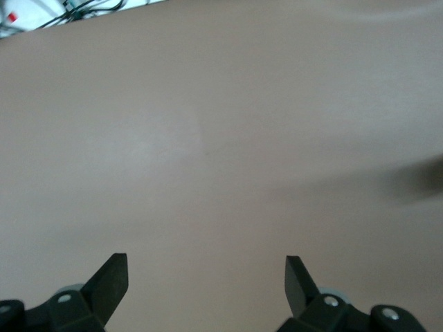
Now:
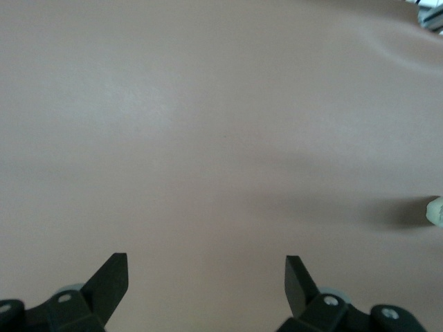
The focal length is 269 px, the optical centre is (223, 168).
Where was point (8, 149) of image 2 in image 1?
[26, 223]
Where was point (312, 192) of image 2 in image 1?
[315, 183]
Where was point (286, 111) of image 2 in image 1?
[260, 109]
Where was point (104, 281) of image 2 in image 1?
on the gripper
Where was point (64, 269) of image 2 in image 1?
hidden
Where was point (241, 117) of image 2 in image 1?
[217, 130]
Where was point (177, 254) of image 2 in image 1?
[198, 282]
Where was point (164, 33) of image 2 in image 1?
[122, 78]
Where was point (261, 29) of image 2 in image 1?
[208, 41]
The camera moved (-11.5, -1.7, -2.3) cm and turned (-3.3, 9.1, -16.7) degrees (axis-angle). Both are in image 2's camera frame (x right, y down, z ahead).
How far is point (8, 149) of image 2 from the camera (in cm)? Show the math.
Match in image 1: (26, 223)
Lens distortion: small
Corrected for the turn = (26, 223) rotated by (3.3, -9.1, 16.7) degrees = (-54, 140)
Disparity in x = -54 − 8 = -62 px
Pixels from centre = -54 − 223 = -277 px
Depth = (focal length × move right − pixels from centre × move ahead) ÷ disparity = (269 × (-11.5) − (-277) × (-2.3)) ÷ (-62) = (-3093.5 − 637.1) ÷ (-62) = -3730.6 ÷ (-62) = 60.2 cm
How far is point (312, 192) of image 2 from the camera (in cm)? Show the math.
Match in image 1: (315, 183)
Lens distortion: small
Corrected for the turn = (315, 183) rotated by (3.3, -9.1, 16.7) degrees = (264, 186)
Disparity in x = 264 − 312 = -48 px
Pixels from centre = 264 − 223 = 41 px
Depth = (focal length × move right − pixels from centre × move ahead) ÷ disparity = (269 × (-11.5) − 41 × (-2.3)) ÷ (-48) = (-3093.5 − (-94.3)) ÷ (-48) = -2999.2 ÷ (-48) = 62.5 cm
